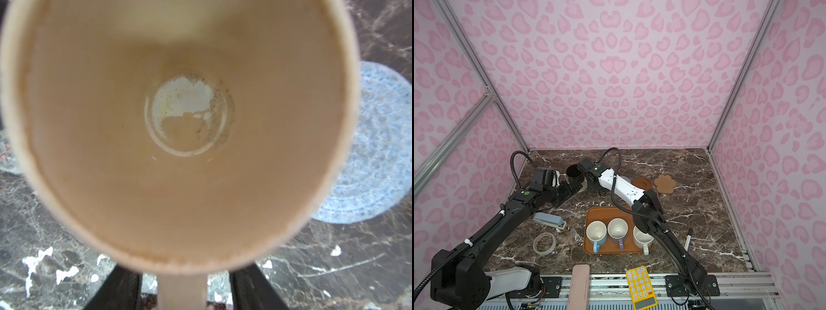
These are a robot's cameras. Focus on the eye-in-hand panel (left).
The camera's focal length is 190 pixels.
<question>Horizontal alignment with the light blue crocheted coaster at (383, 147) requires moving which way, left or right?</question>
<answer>right</answer>
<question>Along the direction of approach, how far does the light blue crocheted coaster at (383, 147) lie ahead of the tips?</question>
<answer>0.051 m</answer>
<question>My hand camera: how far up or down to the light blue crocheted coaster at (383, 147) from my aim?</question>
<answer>0.025 m up</answer>
